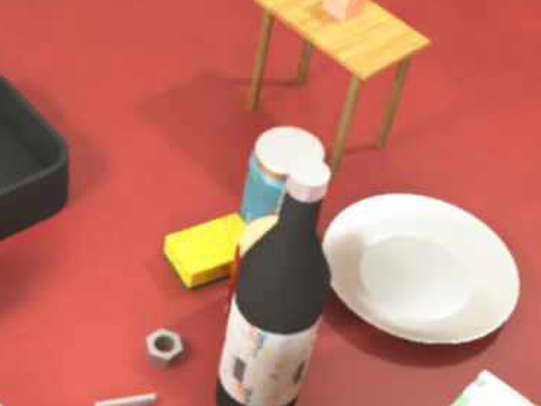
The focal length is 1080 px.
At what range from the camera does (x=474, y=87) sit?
4.601ft

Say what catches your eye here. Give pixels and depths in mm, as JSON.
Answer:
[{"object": "plate", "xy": [421, 268], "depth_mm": 1167}, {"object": "nut", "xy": [160, 356], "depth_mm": 1019}]

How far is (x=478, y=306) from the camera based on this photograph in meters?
1.134

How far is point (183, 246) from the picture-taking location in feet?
3.621

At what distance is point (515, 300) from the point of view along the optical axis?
44.41 inches

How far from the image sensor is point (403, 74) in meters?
1.219

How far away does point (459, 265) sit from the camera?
1178 mm

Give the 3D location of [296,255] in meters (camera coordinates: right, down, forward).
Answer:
(0.020, 0.041, 0.848)

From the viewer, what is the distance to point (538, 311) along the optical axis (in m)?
1.154

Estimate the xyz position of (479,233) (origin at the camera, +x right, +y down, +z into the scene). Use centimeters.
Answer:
(22.3, 3.3, 119.4)

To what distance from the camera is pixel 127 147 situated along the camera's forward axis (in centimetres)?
123.8
